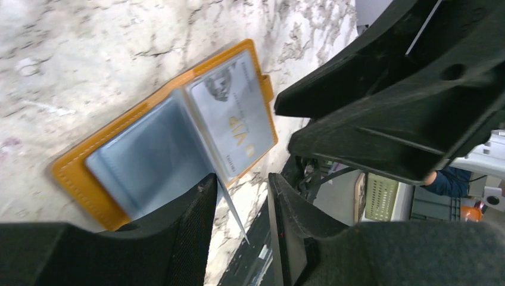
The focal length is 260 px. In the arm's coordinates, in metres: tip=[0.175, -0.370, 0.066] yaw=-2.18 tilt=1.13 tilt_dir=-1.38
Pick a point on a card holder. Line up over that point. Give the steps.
Card holder: at (77, 173)
Where the gripper would land: (186, 167)
Gap right in the picture: about -0.063 m
Gap up in the picture: about 0.010 m (as if seen from straight overhead; perspective puts the point's pixel below the landing spot)
Picture right, in the arm's axes = (cos(yaw), sin(yaw)) = (cos(-2.18), sin(-2.18)) = (-0.572, -0.820)
Picture up, in the arm's axes = (-sin(yaw), cos(yaw)) = (0.820, -0.572)
Move = gap right * picture right + gap up * picture up = -0.063 * (-0.572, -0.820) + 0.010 * (0.820, -0.572) = (0.044, 0.046) m
Goal = tip + move = (0.175, -0.370) + (0.044, 0.046) = (0.219, -0.324) m
Length of the move = sqrt(0.044^2 + 0.046^2) = 0.064 m
Lined up before the move (within 0.02 m)? 0.064 >= 0.02, so no
